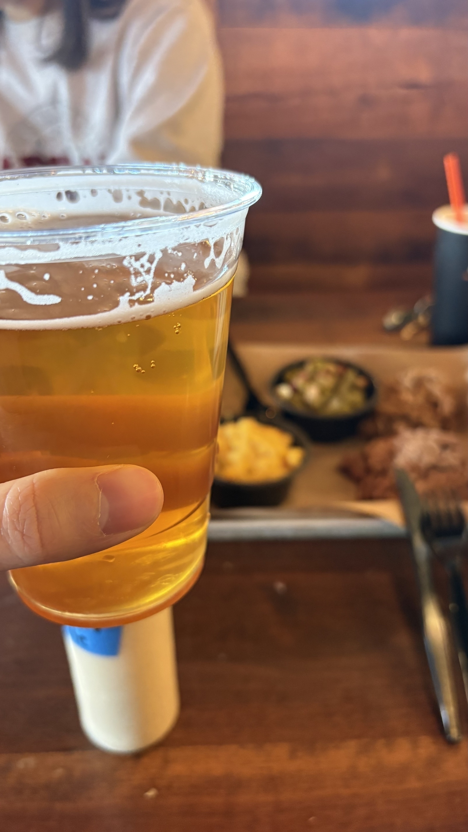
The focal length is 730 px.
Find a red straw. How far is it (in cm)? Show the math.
Pixel: (455, 185)
Endpoints: (450, 153), (460, 221)
Span in the image = sqrt((460 - 450)^2 + (221 - 153)^2) = 69 px
Real span ≈ 6.7 cm
Depth = focal length * real span / span in the image = 730 * 6.7 / 69 = 70.9 cm
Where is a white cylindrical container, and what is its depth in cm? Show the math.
Pixel: (125, 681)
Endpoints: (125, 625), (127, 753)
Span in the image = sqrt((127 - 125)^2 + (753 - 625)^2) = 128 px
Real span ≈ 6.1 cm
Depth = focal length * real span / span in the image = 730 * 6.1 / 128 = 34.8 cm
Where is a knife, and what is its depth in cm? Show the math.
Pixel: (430, 613)
Endpoints: (400, 468), (455, 740)
Span in the image = sqrt((455 - 400)^2 + (740 - 468)^2) = 278 px
Real span ≈ 15.3 cm
Depth = focal length * real span / span in the image = 730 * 15.3 / 278 = 40.2 cm
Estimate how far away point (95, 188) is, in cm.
31.9
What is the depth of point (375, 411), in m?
0.678
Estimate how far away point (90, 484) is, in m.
0.262
